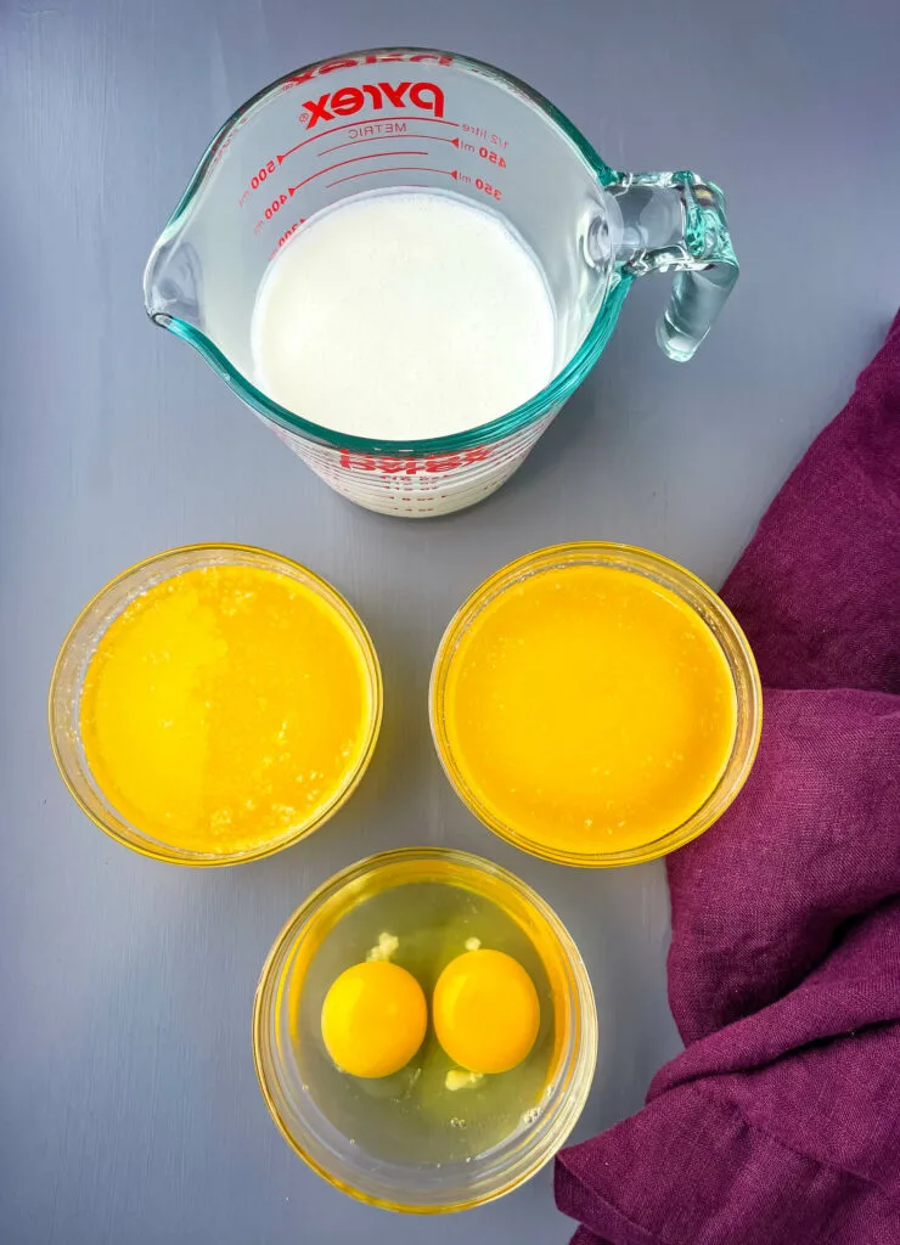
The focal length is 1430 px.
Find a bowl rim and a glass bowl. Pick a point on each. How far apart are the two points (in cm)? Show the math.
Bowl rim: pixel (569, 1069), depth ≈ 45.7 cm
Glass bowl: pixel (296, 1075), depth ≈ 46.6 cm
Offset in the image plane ≈ 8.9 cm
Depth offset = 46.6 - 45.7 = 0.9 cm
Distance = √(offset in the image plane² + depth offset²) = √(8.9² + 0.9²) = 8.9 cm
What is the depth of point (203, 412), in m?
0.485
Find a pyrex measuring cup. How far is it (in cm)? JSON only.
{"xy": [459, 158], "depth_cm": 42.2}
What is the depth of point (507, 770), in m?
0.444
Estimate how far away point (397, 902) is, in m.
0.472
